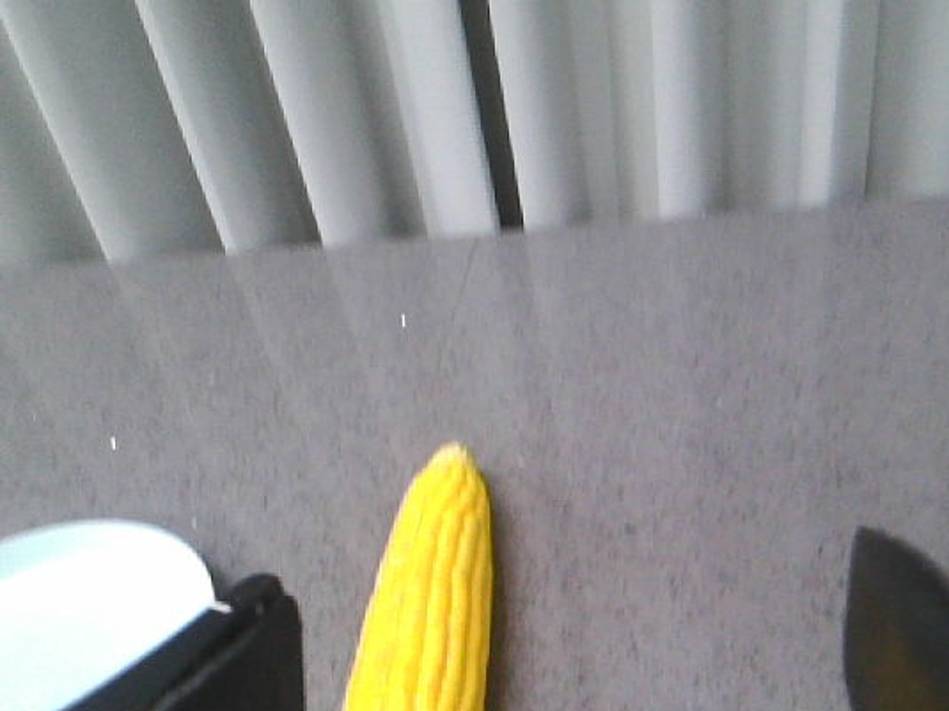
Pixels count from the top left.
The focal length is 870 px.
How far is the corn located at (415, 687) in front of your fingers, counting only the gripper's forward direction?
Looks like 16.1 cm.
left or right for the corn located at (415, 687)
Left for the corn located at (415, 687).
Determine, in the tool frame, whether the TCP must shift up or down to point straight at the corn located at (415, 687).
You'd move down.
